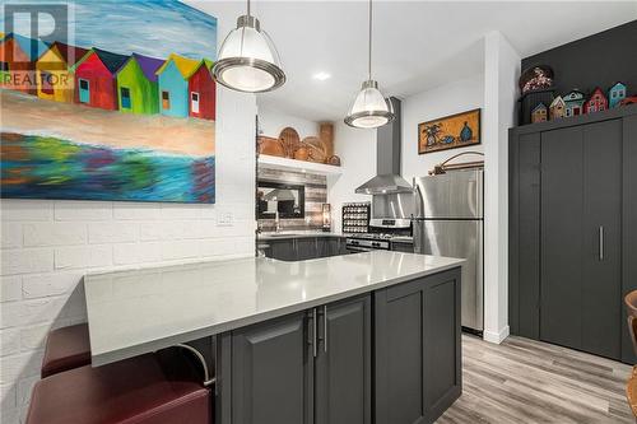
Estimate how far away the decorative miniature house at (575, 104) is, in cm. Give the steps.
Endpoints: (574, 89), (574, 116)
Real size ≈ 25.8 cm
Size in pixels = 116 - 89 = 27 px
Focal length ≈ 300 px
Depth = focal length * real size / size in pixels = 300 * 25.8 / 27 = 286.7 cm
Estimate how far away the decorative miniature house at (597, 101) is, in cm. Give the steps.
Endpoints: (596, 88), (596, 112)
Real size ≈ 22.4 cm
Size in pixels = 112 - 88 = 24 px
Depth = focal length * real size / size in pixels = 300 * 22.4 / 24 = 280.0 cm
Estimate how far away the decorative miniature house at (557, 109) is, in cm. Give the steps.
Endpoints: (558, 95), (558, 118)
Real size ≈ 22.9 cm
Size in pixels = 118 - 95 = 23 px
Depth = focal length * real size / size in pixels = 300 * 22.9 / 23 = 298.7 cm
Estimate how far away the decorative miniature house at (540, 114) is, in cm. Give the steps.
Endpoints: (539, 103), (539, 122)
Real size ≈ 19.5 cm
Size in pixels = 122 - 103 = 19 px
Depth = focal length * real size / size in pixels = 300 * 19.5 / 19 = 307.9 cm
